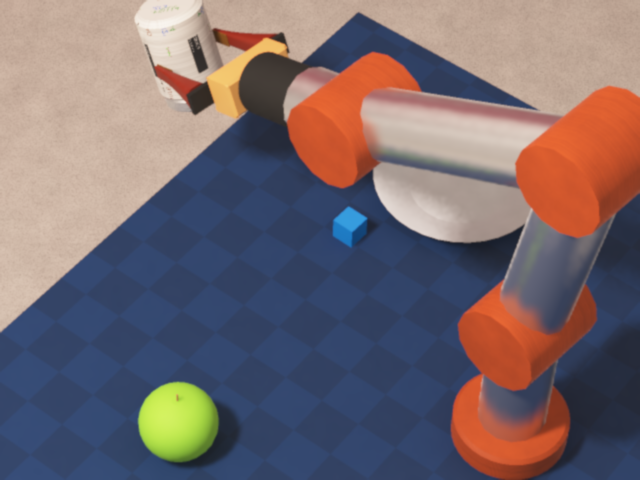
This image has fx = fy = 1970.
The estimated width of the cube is 0.04m.
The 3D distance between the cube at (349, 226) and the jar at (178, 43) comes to 0.30m.
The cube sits 2.20m from the camera.
